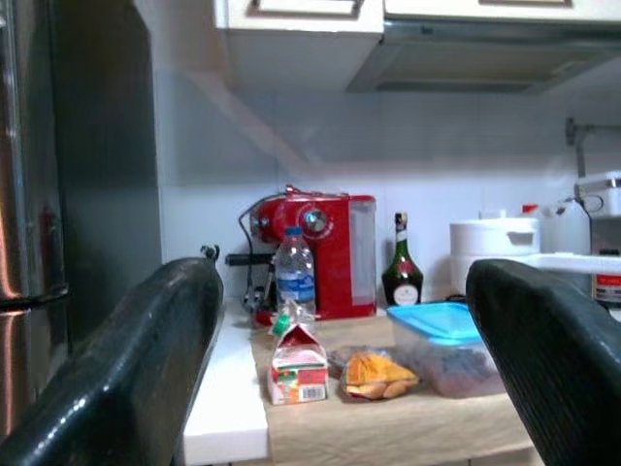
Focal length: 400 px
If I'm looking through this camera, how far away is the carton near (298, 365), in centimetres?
Maybe 46.8 cm.
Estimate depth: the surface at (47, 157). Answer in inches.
Looks like 15.9 in.
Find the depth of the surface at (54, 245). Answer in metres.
I'd estimate 0.407 m.
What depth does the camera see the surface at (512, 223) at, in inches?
Approximately 32.4 in.
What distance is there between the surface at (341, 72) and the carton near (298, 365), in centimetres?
Approximately 66.1 cm.
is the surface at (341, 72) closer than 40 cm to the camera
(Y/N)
N.
